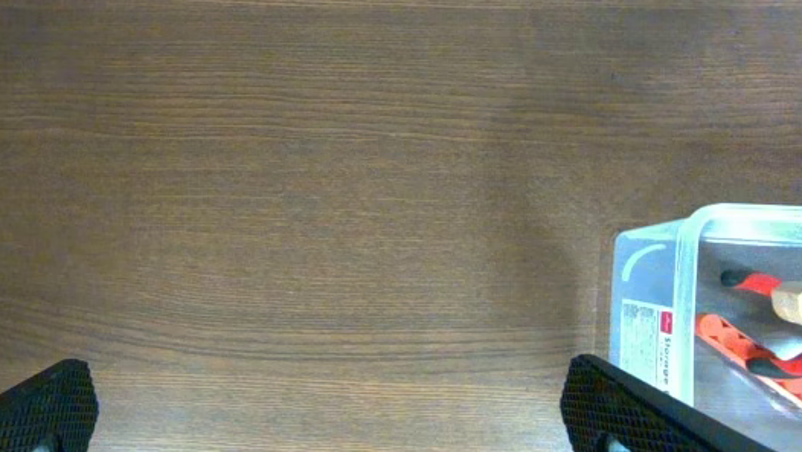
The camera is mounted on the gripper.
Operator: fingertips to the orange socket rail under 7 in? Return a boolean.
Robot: false
